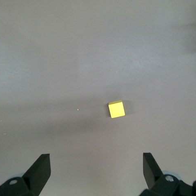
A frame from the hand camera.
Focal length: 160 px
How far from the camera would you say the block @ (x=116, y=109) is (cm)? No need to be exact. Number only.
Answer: 55
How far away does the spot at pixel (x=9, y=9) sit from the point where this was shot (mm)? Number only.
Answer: 585
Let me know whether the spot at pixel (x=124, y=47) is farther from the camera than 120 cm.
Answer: no
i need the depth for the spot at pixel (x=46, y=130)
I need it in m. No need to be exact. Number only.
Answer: 0.64
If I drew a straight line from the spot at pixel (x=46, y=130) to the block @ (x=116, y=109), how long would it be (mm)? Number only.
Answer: 296
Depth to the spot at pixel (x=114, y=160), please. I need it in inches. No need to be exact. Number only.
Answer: 25
